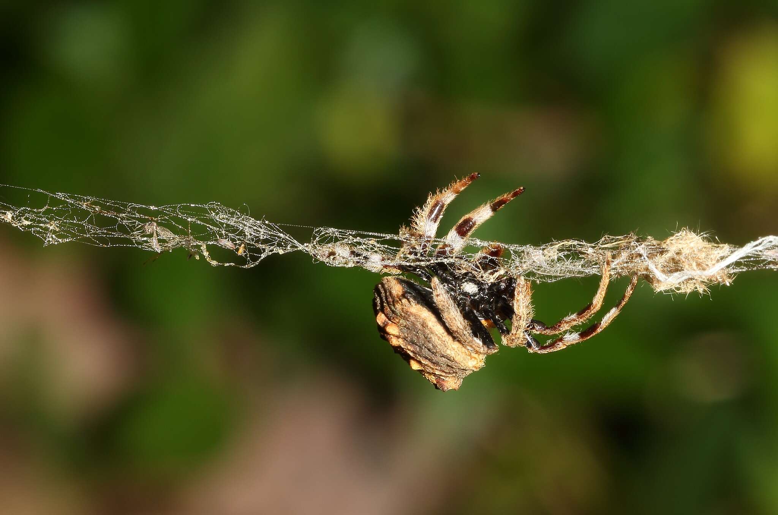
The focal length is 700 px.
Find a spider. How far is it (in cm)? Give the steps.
Pixel: (467, 299)
Endpoints: (380, 283), (609, 322)
Apparent size = sqrt((609 - 380)^2 + (322 - 283)^2) = 232 px
Real size ≈ 1.6 cm
Depth = focal length * real size / apparent size = 700 * 1.6 / 232 = 4.8 cm
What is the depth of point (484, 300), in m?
0.052
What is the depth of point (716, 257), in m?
0.049
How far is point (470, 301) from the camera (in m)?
0.051
